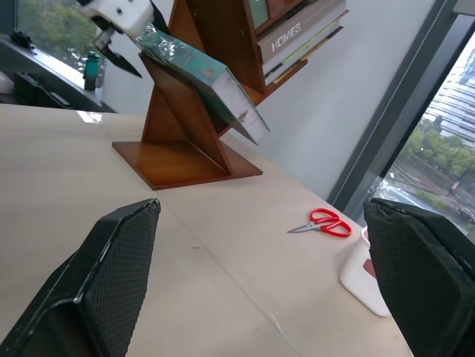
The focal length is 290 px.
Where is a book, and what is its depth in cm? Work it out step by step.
Location: (228, 103)
Edges: (148, 25), (265, 133)
Apparent span = √((265 − 148)² + (133 − 25)²) = 159 px
True span ≈ 21.8 cm
Depth = focal length × true span / apparent span = 290 × 21.8 / 159 = 39.8 cm
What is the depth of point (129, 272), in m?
0.08
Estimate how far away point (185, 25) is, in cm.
54.3
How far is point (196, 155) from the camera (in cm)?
61.6
